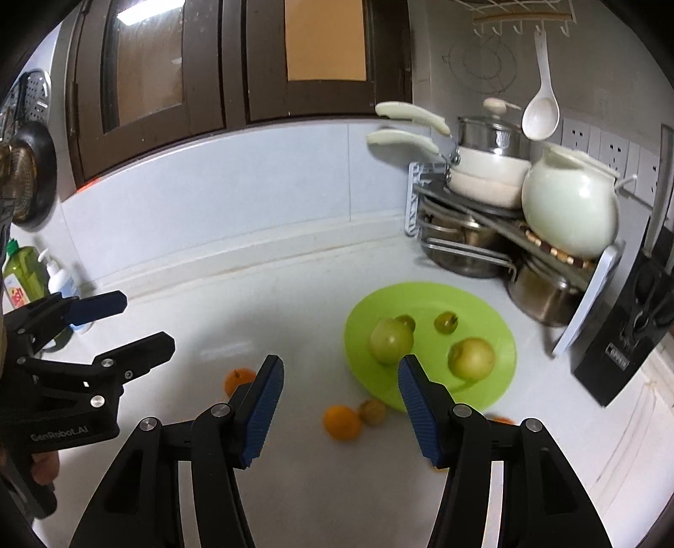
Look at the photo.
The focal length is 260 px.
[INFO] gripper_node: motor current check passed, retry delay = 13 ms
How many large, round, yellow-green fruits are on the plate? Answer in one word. Two
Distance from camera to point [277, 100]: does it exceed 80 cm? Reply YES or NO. NO
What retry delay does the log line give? 13 ms
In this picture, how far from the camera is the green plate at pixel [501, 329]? Approximately 29.5 cm
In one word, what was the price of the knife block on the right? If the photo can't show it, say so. Unknown
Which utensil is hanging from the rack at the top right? A white spoon
